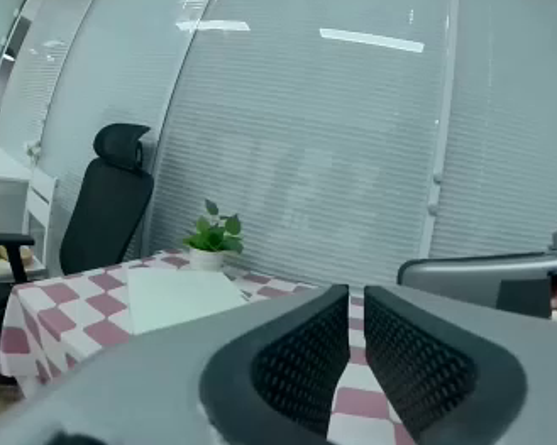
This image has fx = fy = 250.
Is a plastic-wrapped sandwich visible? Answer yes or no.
no
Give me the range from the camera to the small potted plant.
~80.2 centimeters
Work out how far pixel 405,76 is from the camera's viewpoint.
~71.9 centimeters
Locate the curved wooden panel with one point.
not in the image
